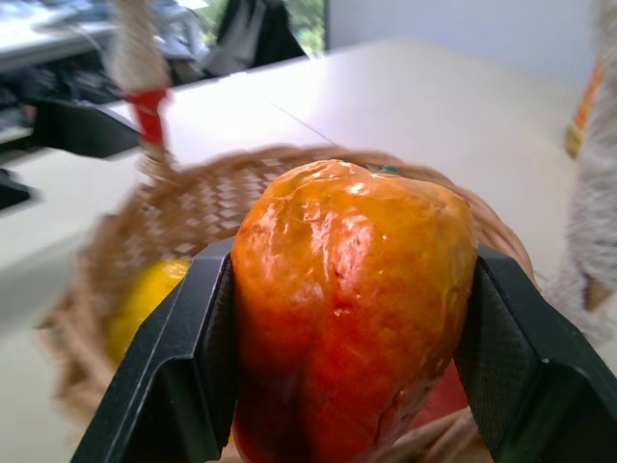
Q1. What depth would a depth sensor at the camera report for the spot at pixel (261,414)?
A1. 7.4 centimeters.

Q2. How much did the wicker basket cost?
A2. I can't tell the basket's price from the photo.

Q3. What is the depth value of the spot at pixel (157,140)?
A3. 19.4 centimeters.

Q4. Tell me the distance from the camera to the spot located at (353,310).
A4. 6.3 centimeters.

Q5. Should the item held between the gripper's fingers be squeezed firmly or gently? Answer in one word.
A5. Gently

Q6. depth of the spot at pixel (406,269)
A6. 6.4 centimeters.

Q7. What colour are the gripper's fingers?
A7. The gripper's fingers are black.

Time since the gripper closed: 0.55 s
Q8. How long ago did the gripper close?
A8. The gripper closed 0.55 s ago.

